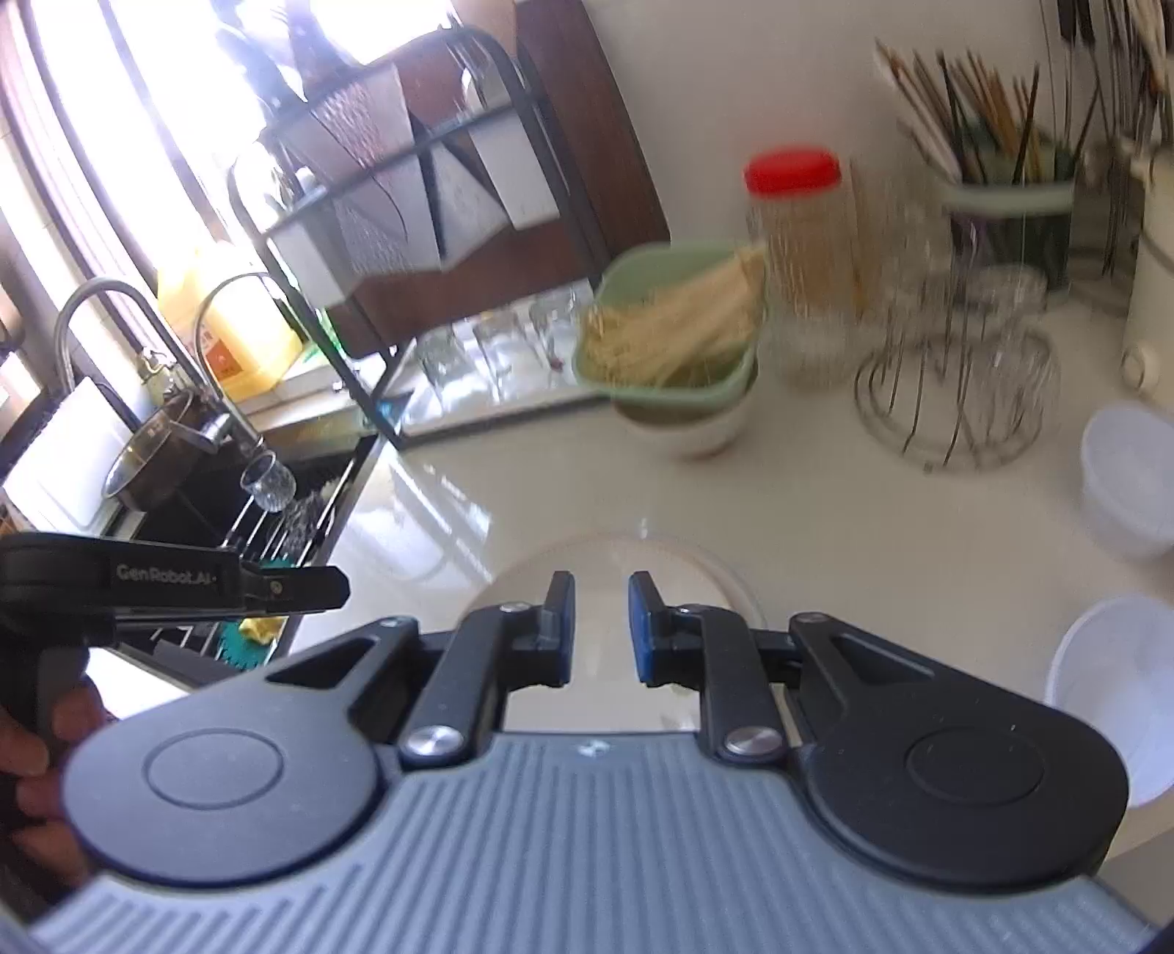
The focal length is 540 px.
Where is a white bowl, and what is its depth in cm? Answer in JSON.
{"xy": [687, 435], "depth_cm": 38.3}
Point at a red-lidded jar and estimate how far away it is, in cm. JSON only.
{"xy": [797, 187], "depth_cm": 40.8}
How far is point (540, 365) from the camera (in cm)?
58.1
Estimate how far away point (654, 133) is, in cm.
47.0
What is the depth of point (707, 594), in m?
0.310
